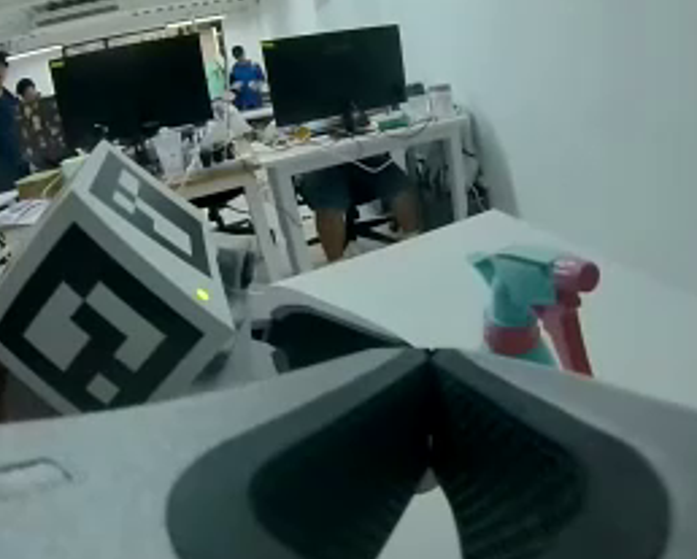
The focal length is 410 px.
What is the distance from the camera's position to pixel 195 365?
0.454 ft

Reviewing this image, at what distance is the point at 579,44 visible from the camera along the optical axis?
1011 millimetres

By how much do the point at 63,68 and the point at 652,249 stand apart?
220.3cm

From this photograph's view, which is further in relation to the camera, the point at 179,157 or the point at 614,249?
the point at 179,157

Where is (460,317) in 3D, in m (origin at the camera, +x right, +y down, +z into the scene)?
(0.126, 0.047, 0.469)

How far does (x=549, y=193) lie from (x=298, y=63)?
1149 millimetres

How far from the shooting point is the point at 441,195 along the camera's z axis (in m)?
1.914

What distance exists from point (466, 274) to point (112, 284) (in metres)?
0.476

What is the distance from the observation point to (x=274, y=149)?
5.109ft

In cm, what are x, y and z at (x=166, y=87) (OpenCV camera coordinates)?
(-74.3, -69.6, 145.3)

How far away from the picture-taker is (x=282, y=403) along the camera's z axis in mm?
90

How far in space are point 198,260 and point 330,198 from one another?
1.768 m

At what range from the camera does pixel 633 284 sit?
0.426 metres

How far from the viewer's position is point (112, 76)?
1.375 meters

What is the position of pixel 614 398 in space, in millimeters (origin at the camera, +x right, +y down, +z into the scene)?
(55, 29, 79)

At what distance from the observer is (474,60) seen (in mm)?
1547

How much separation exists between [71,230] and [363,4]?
8.916ft

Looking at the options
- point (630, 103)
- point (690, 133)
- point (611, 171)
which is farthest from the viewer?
point (611, 171)

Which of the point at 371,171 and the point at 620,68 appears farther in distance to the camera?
the point at 371,171

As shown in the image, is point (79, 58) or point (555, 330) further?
point (79, 58)

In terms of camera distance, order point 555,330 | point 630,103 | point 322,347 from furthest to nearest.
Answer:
1. point 630,103
2. point 322,347
3. point 555,330

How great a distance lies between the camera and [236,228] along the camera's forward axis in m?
2.678

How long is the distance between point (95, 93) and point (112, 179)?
65.25 inches
